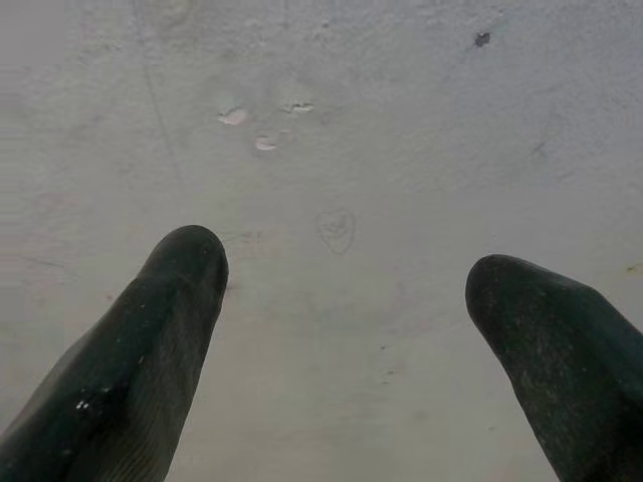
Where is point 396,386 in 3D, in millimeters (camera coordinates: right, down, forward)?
(75, 147, 416)

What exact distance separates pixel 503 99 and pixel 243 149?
16.1 cm

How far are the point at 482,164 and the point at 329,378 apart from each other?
253mm

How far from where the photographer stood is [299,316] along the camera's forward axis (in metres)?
0.355

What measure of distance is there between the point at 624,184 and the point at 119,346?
324 millimetres

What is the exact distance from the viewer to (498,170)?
0.888ft

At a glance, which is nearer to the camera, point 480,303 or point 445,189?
point 480,303

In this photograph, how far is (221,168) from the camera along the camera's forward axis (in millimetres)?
270

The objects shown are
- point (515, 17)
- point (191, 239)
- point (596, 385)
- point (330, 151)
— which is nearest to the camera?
point (596, 385)

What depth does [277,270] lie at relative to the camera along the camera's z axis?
0.324 meters

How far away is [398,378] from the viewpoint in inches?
16.04

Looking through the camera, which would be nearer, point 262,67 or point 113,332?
point 113,332

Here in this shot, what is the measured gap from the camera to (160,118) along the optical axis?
249 millimetres

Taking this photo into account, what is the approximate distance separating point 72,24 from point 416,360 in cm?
36.4

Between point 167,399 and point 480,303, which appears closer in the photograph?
point 167,399

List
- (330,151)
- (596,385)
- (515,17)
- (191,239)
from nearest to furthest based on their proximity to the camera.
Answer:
1. (596,385)
2. (191,239)
3. (515,17)
4. (330,151)

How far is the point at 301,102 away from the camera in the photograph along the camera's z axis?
9.61 inches

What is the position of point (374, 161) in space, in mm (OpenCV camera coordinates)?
(33, -52, 267)

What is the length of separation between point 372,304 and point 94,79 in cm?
25.2

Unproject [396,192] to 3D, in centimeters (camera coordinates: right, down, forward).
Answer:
(5.0, -3.3, 28.1)

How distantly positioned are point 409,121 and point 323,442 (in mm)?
394

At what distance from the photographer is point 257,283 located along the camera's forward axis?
33.2 centimetres

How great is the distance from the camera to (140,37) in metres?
0.222
